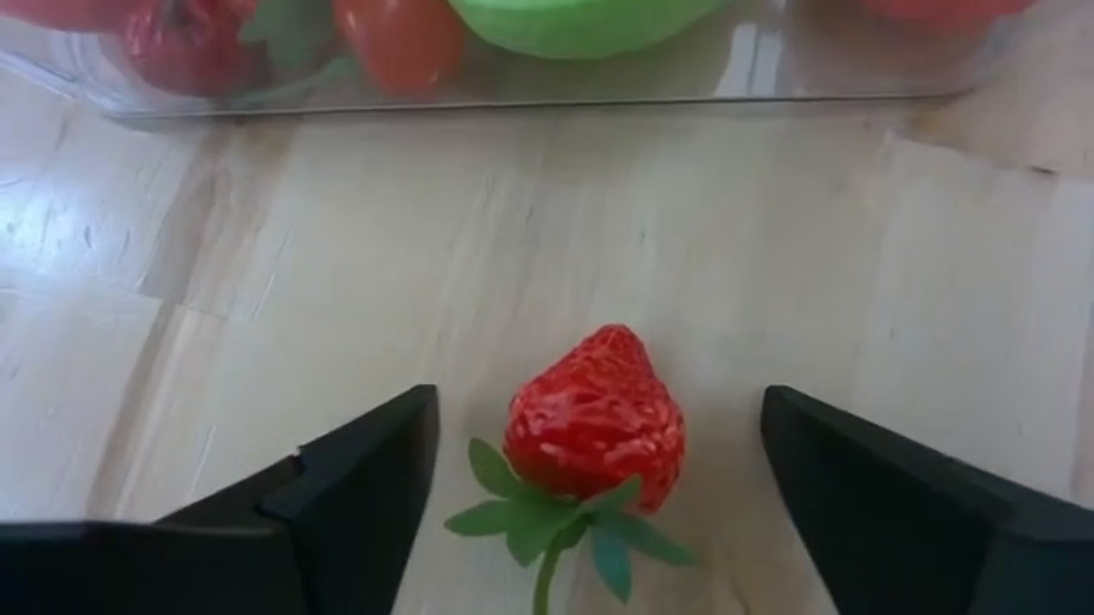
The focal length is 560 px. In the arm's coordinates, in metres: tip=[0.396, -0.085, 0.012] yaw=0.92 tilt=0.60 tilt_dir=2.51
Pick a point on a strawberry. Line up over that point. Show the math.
Strawberry: pixel (594, 433)
Going straight down, the gripper lands at: (602, 409)
Gap right in the picture ~ -0.003 m
Gap up in the picture ~ -0.006 m
Picture right, in the arm's axes = (cos(yaw), sin(yaw)) = (cos(0.92), sin(0.92)) = (0.606, 0.796)
Picture up, in the arm's axes = (-sin(yaw), cos(yaw)) = (-0.796, 0.606)
Move = gap right * picture right + gap up * picture up = -0.003 * (0.606, 0.796) + (-0.006) * (-0.796, 0.606) = (0.003, -0.006) m
New position = tip + move = (0.396, -0.085) + (0.003, -0.006) = (0.399, -0.091) m
Distance to move = sqrt(0.003**2 + (-0.006)**2) = 0.007 m
Already lined up (within 0.02 m)? 0.007 < 0.02, so yes
